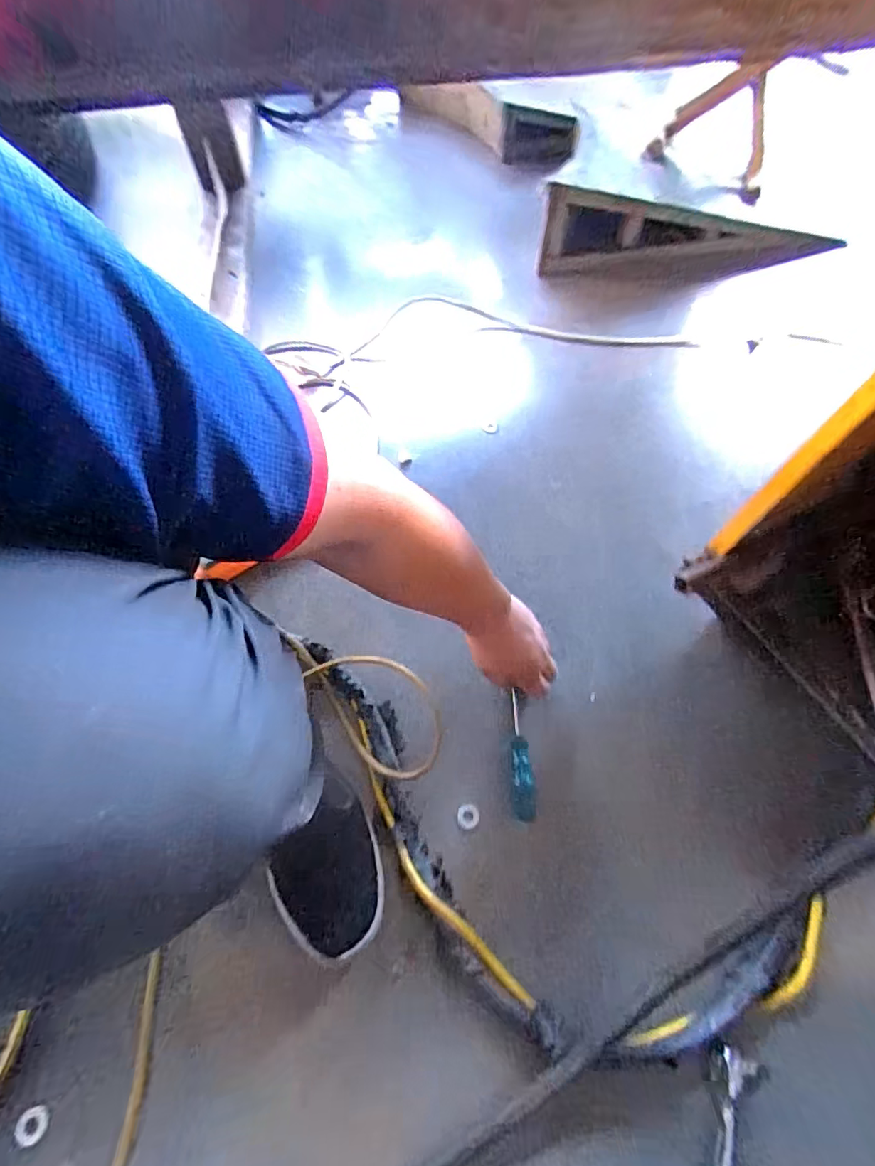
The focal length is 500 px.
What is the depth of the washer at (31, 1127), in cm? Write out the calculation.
Opposite edges: (44, 1105), (19, 1148)
Real span ≈ 4.4 cm
Span in the image = √((44 − 19)² + (1148 − 1105)²) = 50 px
Distance = focal length × real span / span in the image = 500 × 4.4 / 50 = 44.0 cm
